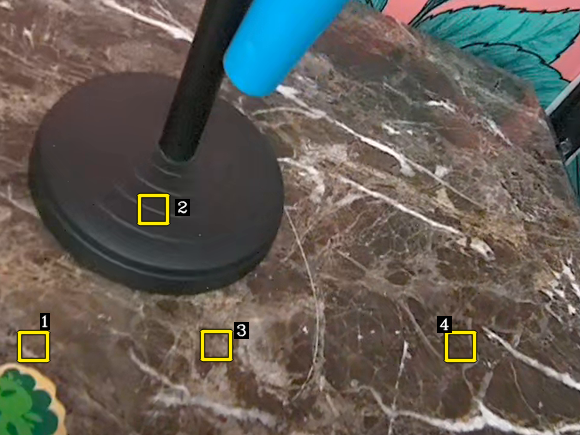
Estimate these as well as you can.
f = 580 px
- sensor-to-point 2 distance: 236 mm.
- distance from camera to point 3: 233 mm.
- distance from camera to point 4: 285 mm.
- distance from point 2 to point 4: 160 mm.
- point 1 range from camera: 207 mm.
